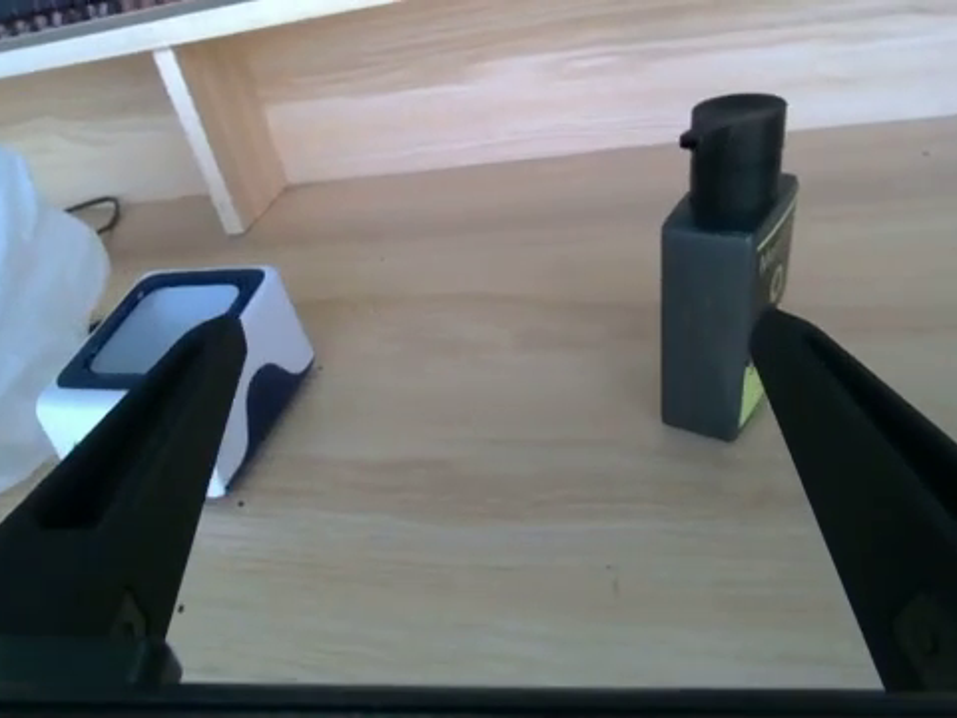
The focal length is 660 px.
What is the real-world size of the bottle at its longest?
around 13.2cm

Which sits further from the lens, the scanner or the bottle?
the bottle

